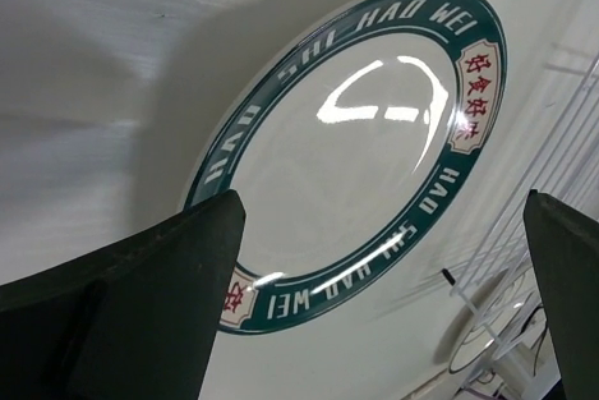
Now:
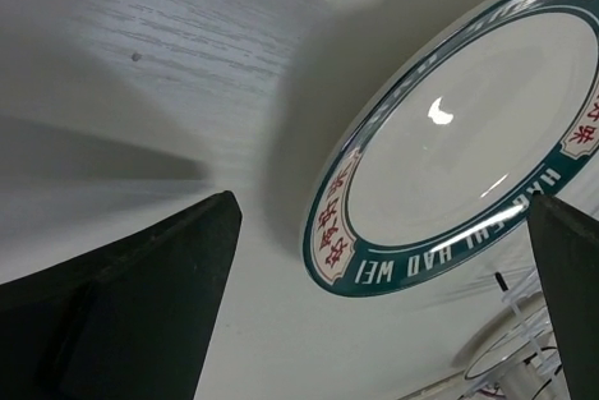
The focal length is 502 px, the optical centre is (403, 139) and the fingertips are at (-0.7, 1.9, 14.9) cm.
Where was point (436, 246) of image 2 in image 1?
[352, 264]
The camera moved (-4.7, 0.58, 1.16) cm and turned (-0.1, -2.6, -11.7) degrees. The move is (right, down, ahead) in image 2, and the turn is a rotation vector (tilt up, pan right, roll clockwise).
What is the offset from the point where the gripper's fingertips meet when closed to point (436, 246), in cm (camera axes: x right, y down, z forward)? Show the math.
In image 1: (352, 264)
Lens distortion: small
Without the rotation = (352, 264) rotated by (0.1, 2.6, 11.7) degrees = (351, 252)
Parallax in x = 351 - 436 = -85 px
Pixels from centre = 351 - 403 = -52 px
Depth = (focal length × move right - pixels from centre × move ahead) / parallax = (502 × (-4.7) - (-52) × 1.16) / (-85) = (-2359.4 - (-60.32)) / (-85) = -2299.08 / (-85) = 27.0 cm
Right of the camera = (x - centre x) × depth / focal length = (436 - 403) × 27.0 / 502 = 1.8 cm
Down from the camera = (y - centre y) × depth / focal length = (246 - 139) × 27.0 / 502 = 5.8 cm
Offset = (right, down, depth) - fingertips = (1.8, 5.8, 27.0) - (-0.7, 1.9, 14.9) = (2.5, 3.9, 12.1) cm
Is that point where the fingertips would close? no
